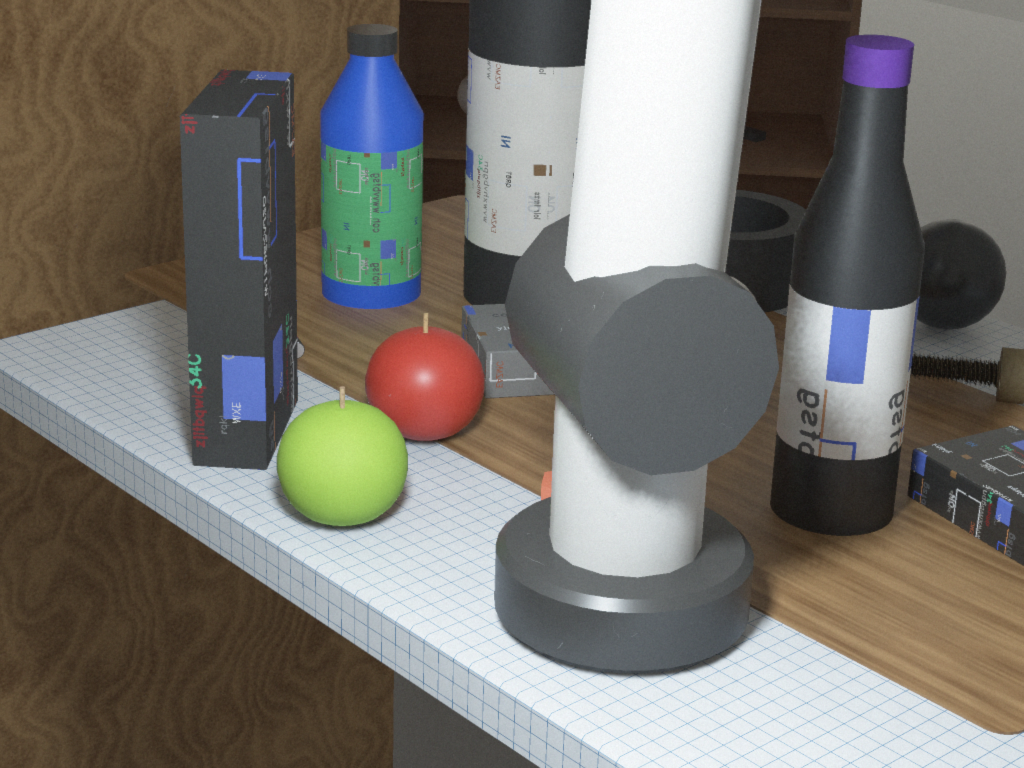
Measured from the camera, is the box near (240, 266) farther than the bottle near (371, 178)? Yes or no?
No.
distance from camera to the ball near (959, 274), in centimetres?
115.6 centimeters.
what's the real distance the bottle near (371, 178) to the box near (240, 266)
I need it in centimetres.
23.4 centimeters.
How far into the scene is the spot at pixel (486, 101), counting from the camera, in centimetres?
114.9 centimeters.
